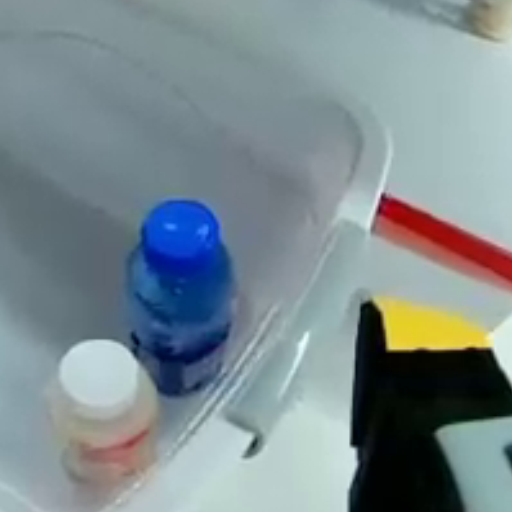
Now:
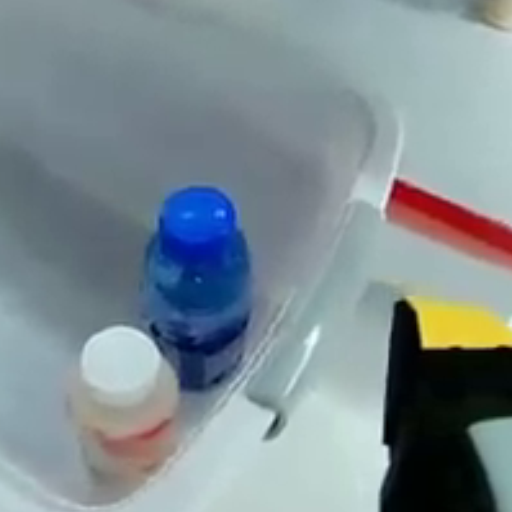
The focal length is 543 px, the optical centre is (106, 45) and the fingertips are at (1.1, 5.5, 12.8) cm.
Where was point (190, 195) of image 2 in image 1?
[174, 207]
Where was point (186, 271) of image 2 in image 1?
[167, 282]
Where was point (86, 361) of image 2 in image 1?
[65, 374]
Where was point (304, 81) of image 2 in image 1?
[292, 91]
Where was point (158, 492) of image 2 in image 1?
[137, 503]
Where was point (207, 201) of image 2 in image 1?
[191, 216]
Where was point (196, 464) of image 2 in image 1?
[177, 475]
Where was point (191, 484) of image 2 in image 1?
[171, 495]
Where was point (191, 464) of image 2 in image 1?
[171, 475]
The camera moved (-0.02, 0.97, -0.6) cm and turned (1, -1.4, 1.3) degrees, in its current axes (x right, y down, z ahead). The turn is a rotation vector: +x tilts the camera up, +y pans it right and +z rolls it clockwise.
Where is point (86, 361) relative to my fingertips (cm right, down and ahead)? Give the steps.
Same point in image 1: (65, 374)
Lens distortion: too large to triangulate
Depth ≈ 22.9 cm
Right of the camera ≈ -1.0 cm
Down from the camera ≈ 15.2 cm
From the fingertips = (right, down, depth) - fingertips = (-1.0, 15.2, 22.9) - (1.1, 5.5, 12.8) = (-2.1, 9.7, 10.1) cm
Between the fingers? no
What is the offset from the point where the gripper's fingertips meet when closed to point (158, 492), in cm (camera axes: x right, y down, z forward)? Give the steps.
Same point in image 1: (137, 503)
Lens distortion: too large to triangulate
Depth ≈ 13.7 cm
Right of the camera ≈ 1.8 cm
Down from the camera ≈ 15.2 cm
From the fingertips = (right, down, depth) - fingertips = (1.8, 15.2, 13.7) - (1.1, 5.5, 12.8) = (0.7, 9.7, 0.9) cm
Between the fingers? no
